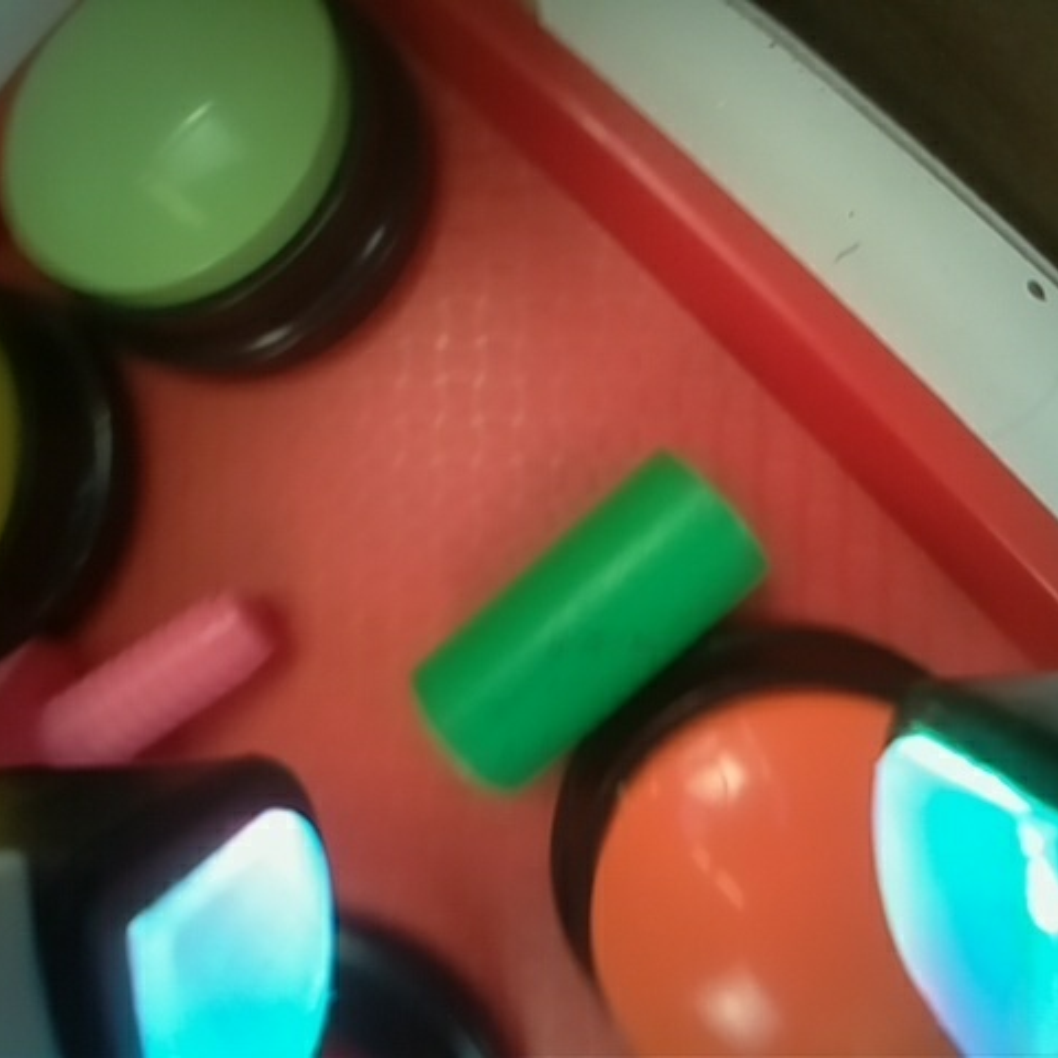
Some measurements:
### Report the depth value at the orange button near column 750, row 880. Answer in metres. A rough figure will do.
0.11

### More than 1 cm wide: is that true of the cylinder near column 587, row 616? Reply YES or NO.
YES

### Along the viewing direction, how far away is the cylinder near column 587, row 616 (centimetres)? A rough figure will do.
12

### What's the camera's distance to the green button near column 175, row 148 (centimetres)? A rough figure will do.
12

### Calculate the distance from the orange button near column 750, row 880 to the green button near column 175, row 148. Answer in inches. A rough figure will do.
6

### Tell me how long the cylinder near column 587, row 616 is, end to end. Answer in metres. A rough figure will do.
0.06

